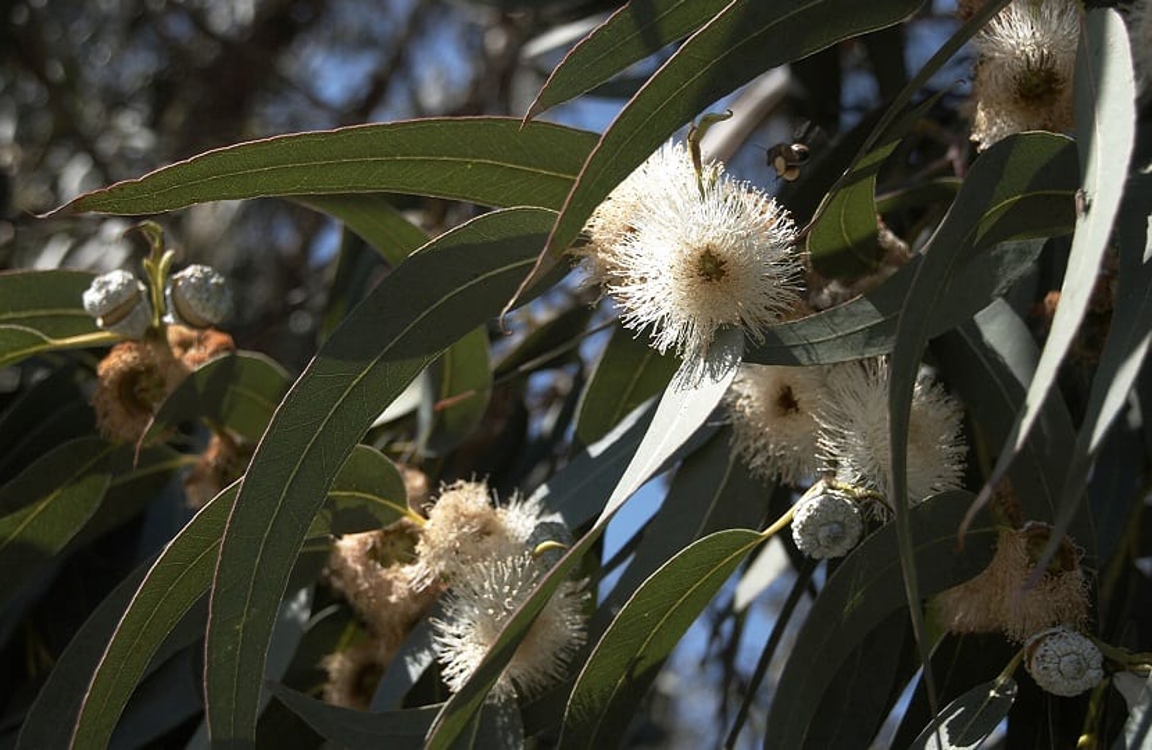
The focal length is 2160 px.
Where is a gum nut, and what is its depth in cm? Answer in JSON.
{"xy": [1065, 661], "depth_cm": 49.1}
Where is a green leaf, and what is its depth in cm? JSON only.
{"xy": [368, 167], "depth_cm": 50.0}
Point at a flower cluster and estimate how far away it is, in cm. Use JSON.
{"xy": [691, 254], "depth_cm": 48.6}
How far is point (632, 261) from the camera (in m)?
0.49
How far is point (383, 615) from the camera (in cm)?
59.3
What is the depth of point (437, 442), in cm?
66.2
